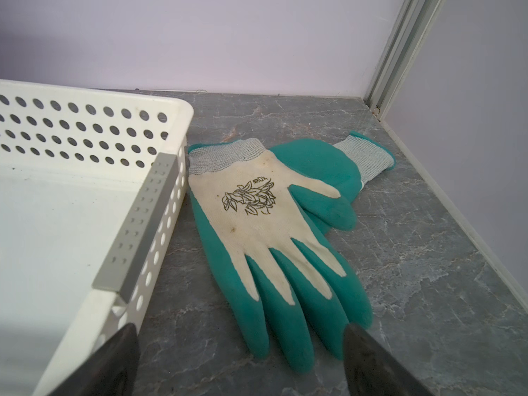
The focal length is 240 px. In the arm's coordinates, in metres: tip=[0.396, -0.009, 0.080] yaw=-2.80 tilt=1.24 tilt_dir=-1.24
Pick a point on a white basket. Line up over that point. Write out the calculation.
White basket: pixel (27, 161)
Going straight down, the gripper lands at: (236, 374)
Offset right in the image ≈ -0.212 m
Offset up in the image ≈ 0.161 m
Image right, in the arm's axes = (cos(yaw), sin(yaw)) = (cos(-2.80), sin(-2.80)) = (-0.942, -0.335)
Image up, in the arm's axes = (-sin(yaw), cos(yaw)) = (0.335, -0.942)
Move = offset right × image right + offset up × image up = -0.212 × (-0.942, -0.335) + 0.161 × (0.335, -0.942) = (0.254, -0.081) m
Target = tip + move = (0.396, -0.009) + (0.254, -0.081) = (0.650, -0.090) m
Length of the move = √(0.254² + (-0.081)²) = 0.267 m
Lined up to begin with (within 0.02 m)? 0.267 ≥ 0.02, so no
